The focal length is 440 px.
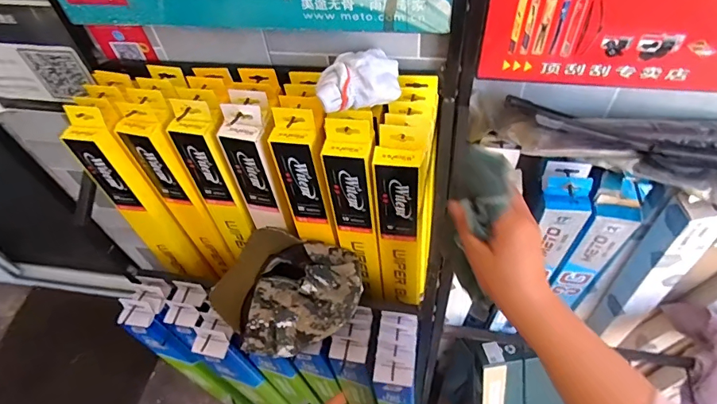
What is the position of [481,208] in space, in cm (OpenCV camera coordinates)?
(11.4, 0.6, 41.3)

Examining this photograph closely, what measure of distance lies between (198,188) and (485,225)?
0.430 meters

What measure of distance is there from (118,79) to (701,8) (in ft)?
2.278

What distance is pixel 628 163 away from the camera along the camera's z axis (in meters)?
0.533

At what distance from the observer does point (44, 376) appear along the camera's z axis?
1.622 metres

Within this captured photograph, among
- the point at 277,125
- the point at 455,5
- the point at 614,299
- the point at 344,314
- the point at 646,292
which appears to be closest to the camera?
the point at 455,5

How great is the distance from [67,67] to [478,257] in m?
0.661

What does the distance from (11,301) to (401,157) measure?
5.557 ft

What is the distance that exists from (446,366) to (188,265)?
0.722 meters

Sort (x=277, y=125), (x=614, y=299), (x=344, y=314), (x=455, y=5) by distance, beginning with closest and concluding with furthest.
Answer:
(x=455, y=5), (x=277, y=125), (x=344, y=314), (x=614, y=299)

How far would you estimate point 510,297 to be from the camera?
40.2 centimetres

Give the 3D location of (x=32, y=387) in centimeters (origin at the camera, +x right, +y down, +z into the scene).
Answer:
(-115.5, 65.7, 157.3)

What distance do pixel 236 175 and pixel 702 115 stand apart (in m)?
0.592

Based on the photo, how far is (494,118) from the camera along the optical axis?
0.578m

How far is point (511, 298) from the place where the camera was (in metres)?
0.402

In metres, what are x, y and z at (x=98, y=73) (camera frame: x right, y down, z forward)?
(-0.361, -0.179, 0.618)

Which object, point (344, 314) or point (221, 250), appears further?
point (221, 250)

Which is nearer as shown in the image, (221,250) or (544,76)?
(544,76)

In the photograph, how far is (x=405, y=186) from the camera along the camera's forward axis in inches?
20.54

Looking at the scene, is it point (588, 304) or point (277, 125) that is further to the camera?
point (588, 304)

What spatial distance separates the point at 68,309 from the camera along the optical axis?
1.738m

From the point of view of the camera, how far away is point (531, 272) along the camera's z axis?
398mm

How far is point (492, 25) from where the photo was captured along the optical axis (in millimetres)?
491
